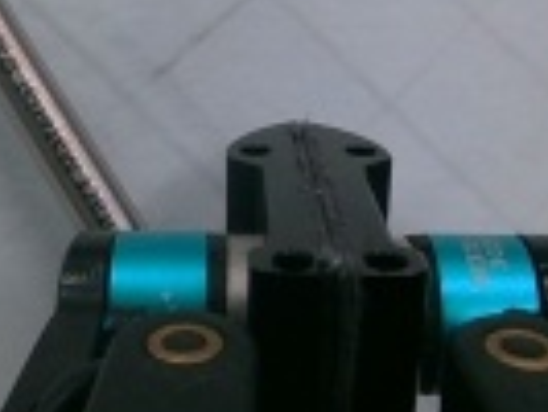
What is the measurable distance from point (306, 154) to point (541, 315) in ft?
0.090

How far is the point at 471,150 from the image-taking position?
122mm

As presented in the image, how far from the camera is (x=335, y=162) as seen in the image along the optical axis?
0.300ft

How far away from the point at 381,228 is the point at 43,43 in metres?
0.055

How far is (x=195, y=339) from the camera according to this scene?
0.071 meters

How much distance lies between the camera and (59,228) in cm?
10.8

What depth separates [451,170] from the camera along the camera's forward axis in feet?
0.394

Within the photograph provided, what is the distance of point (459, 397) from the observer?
7.0 centimetres

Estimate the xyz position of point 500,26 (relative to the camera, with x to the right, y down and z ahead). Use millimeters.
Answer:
(32, -25, 127)

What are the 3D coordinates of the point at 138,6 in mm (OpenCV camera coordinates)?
(-18, -27, 117)

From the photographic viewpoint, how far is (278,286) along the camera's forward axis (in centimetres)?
7.5

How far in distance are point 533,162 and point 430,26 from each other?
0.076 feet

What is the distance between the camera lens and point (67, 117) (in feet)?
0.353

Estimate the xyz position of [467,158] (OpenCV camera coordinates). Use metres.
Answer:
(0.026, -0.006, 0.121)

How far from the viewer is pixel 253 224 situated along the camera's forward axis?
92 mm
